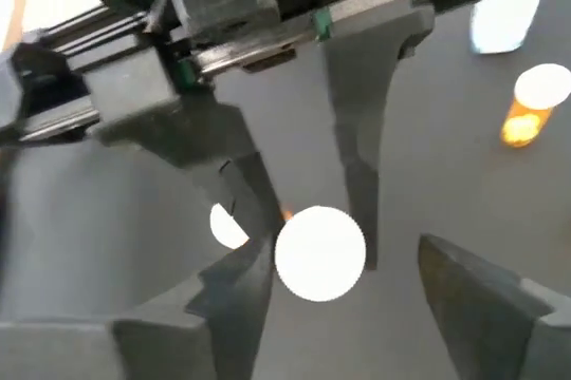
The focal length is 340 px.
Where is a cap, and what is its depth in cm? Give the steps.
Location: (321, 253)
Opposite edges: (320, 206), (320, 301)
Size in pixels = 301 − 206 = 95 px
Real size ≈ 2.8 cm
Distance = focal length × real size ÷ size in pixels = 340 × 2.8 ÷ 95 = 10.0 cm
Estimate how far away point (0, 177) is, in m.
0.40
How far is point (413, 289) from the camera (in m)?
0.24
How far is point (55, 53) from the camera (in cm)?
9.9
